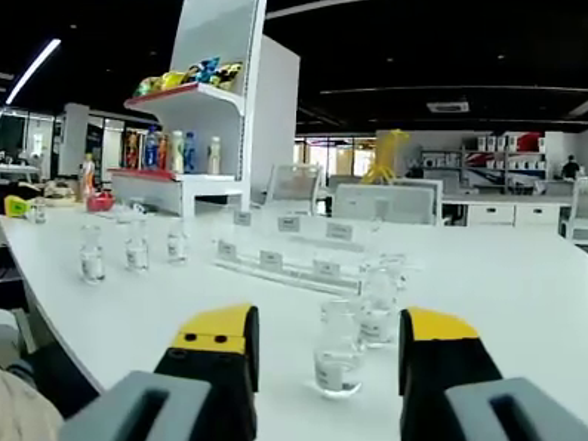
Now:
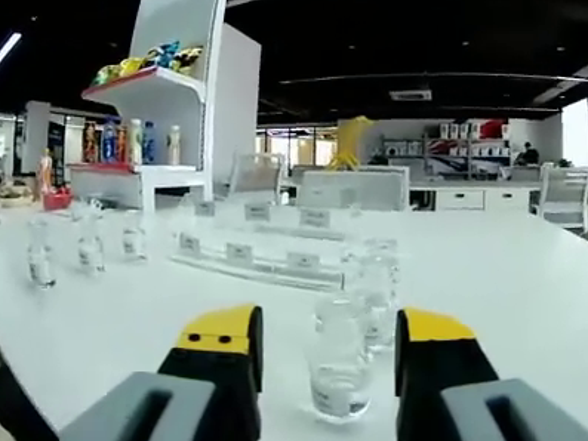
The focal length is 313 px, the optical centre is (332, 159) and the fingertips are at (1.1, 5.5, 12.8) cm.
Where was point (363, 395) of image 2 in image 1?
[356, 377]
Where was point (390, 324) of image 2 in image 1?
[391, 324]
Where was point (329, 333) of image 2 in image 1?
[331, 325]
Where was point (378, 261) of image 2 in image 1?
[382, 271]
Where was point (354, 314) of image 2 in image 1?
[351, 310]
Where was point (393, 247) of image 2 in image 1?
[402, 260]
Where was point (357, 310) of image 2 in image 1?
[355, 307]
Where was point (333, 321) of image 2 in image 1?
[334, 315]
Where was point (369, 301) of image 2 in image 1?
[375, 305]
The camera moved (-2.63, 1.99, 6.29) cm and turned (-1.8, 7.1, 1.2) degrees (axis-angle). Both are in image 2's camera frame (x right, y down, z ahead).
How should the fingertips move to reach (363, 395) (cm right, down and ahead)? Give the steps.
Same point in image 1: (356, 377)
Lens distortion: large, but it mostly cancels out here
With the camera's turn undone = (356, 377) rotated by (1.8, -7.1, -1.2) degrees = (321, 362)
Parallax in x = 321 - 363 = -42 px
Pixels from centre = 321 - 332 = -11 px
Depth = (focal length * move right - pixels from centre * move ahead) / parallax = (313 * (-2.63) - (-11) * 6.29) / (-42) = (-823.19 - (-69.19)) / (-42) = -754 / (-42) = 18.0 cm
Right of the camera ≈ 2.3 cm
Down from the camera ≈ 17.3 cm
From the fingertips = (right, down, depth) - fingertips = (2.3, 17.3, 18.0) - (1.1, 5.5, 12.8) = (1.2, 11.8, 5.2) cm
Is that point where the fingertips would close? no
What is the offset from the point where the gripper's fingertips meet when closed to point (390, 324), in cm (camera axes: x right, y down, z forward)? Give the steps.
Same point in image 1: (391, 324)
Lens distortion: large, but it mostly cancels out here
With the camera's turn undone = (391, 324) rotated by (1.8, -7.1, -1.2) degrees = (354, 308)
Parallax in x = 354 - 390 = -36 px
Pixels from centre = 354 - 332 = 22 px
Depth = (focal length * move right - pixels from centre * move ahead) / parallax = (313 * (-2.63) - 22 * 6.29) / (-36) = (-823.19 - 138.38) / (-36) = -961.57 / (-36) = 26.7 cm
Right of the camera ≈ 5.6 cm
Down from the camera ≈ 15.9 cm
From the fingertips = (right, down, depth) - fingertips = (5.6, 15.9, 26.7) - (1.1, 5.5, 12.8) = (4.5, 10.4, 13.9) cm
Is that point where the fingertips would close? no
